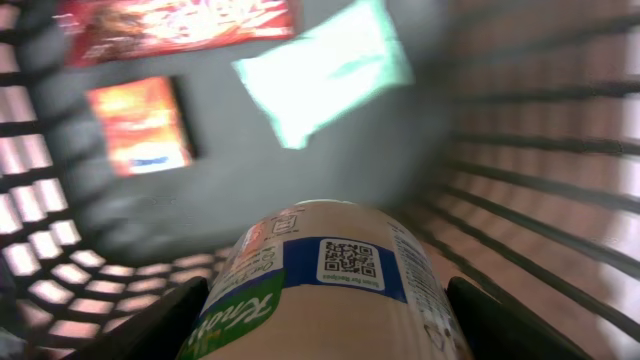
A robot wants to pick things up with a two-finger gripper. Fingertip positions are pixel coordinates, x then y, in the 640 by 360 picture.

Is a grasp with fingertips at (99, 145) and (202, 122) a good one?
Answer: Yes

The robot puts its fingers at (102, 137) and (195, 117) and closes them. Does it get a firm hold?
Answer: Yes

